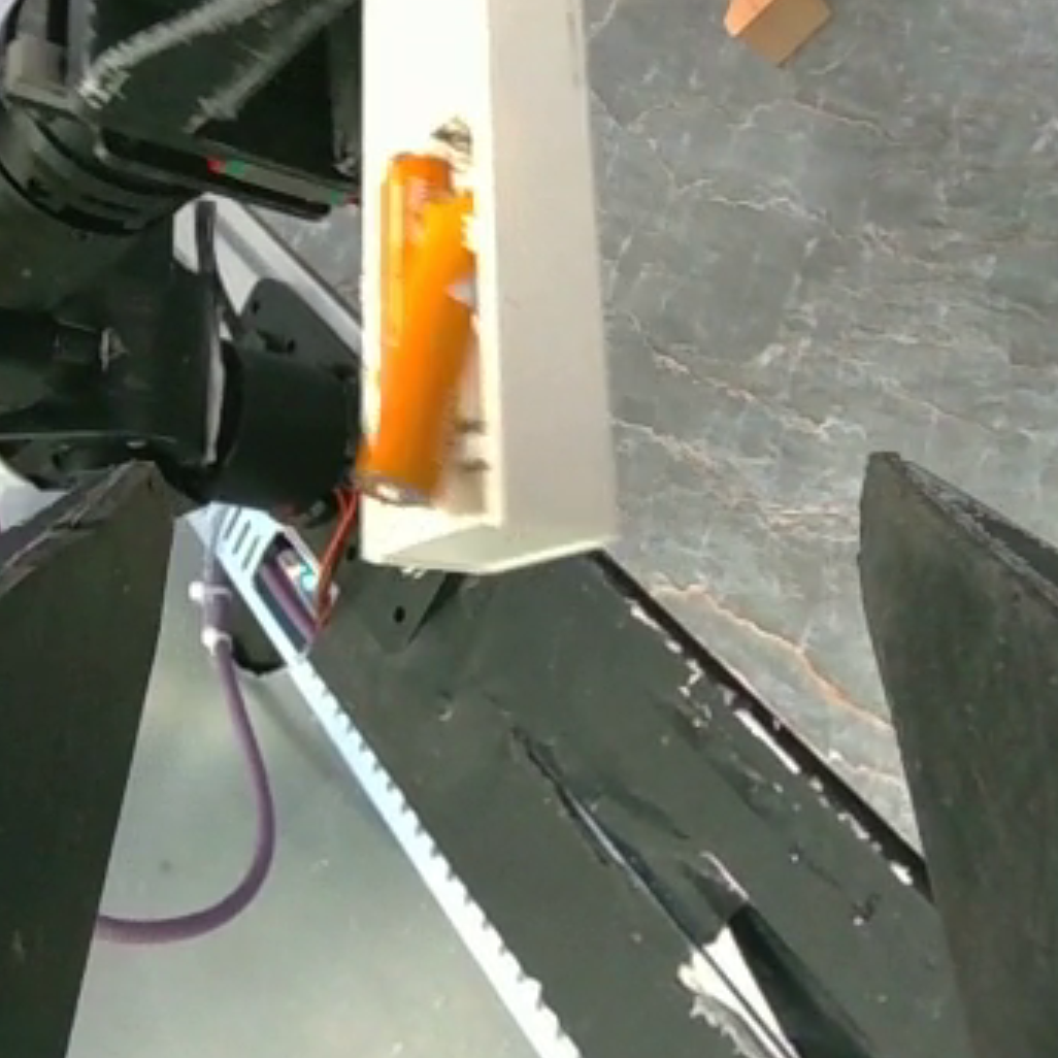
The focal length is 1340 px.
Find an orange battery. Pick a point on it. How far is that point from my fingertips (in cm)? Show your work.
Where the fingertips would meet: pixel (510, 492), depth ≈ 14.9 cm
Orange battery: pixel (425, 357), depth ≈ 17.5 cm
Forward = object depth - fingertip depth = 17.5 - 14.9 = 2.6 cm
Right of the fingertips ≈ -1.1 cm
Down from the fingertips ≈ -1.5 cm
Total distance = sqrt(forward^2 + right^2 + down^2) = sqrt(2.6^2 + (-1.1)^2 + (-1.5)^2) = 3.2 cm
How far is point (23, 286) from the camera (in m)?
0.34
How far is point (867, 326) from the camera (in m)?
0.39
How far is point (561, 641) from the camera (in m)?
0.44
